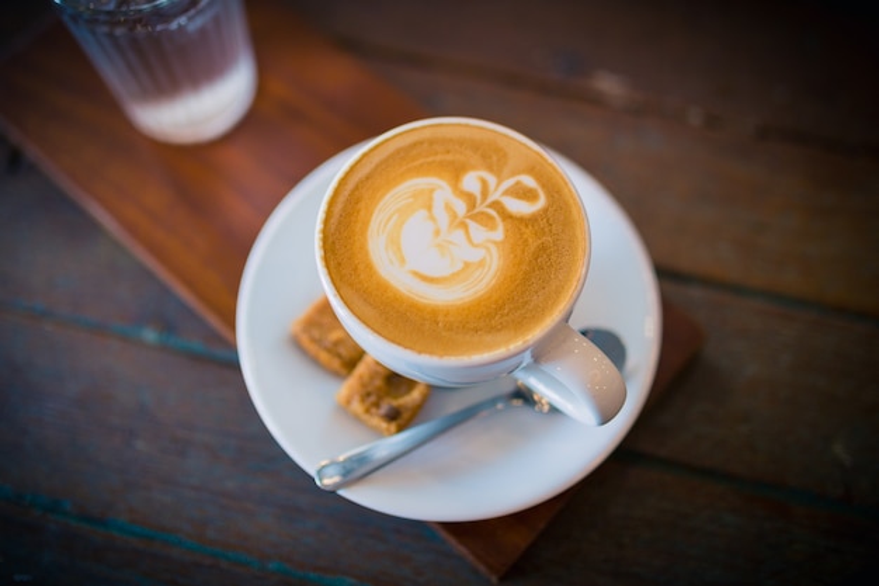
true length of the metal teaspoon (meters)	0.12
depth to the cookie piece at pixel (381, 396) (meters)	0.36
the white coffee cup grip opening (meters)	0.09
